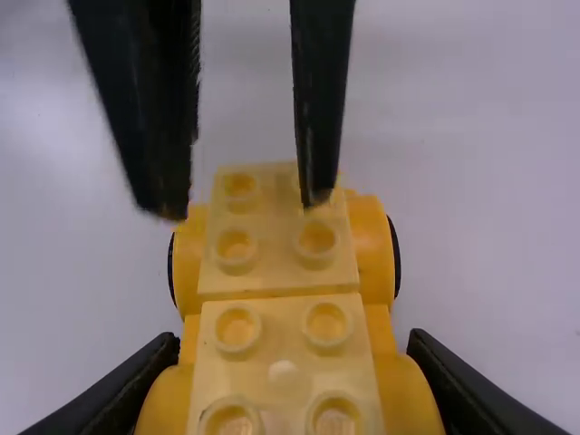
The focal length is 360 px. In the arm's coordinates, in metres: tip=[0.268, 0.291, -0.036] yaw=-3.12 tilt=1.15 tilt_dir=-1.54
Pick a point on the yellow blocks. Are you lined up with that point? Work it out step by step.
Yellow blocks: pixel (282, 336)
Spot straight below the gripper: (293, 351)
Error right in the picture ≈ -0.001 m
Error up in the picture ≈ -0.009 m (as if seen from straight overhead; perspective puts the point's pixel above the landing spot)
Picture right, in the arm's axes = (cos(yaw), sin(yaw)) = (cos(-3.12), sin(-3.12)) = (-1.000, -0.022)
Picture up, in the arm's axes = (-sin(yaw), cos(yaw)) = (0.022, -1.000)
Move = error right × picture right + error up × picture up = -0.001 × (-1.000, -0.022) + (-0.009) × (0.022, -1.000) = (0.001, 0.009) m
Goal = tip + move = (0.268, 0.291) + (0.001, 0.009) = (0.269, 0.300) m
Distance to move = √(0.001² + 0.009²) = 0.009 m
Lined up (within 0.02 m)? 0.009 < 0.02, so yes
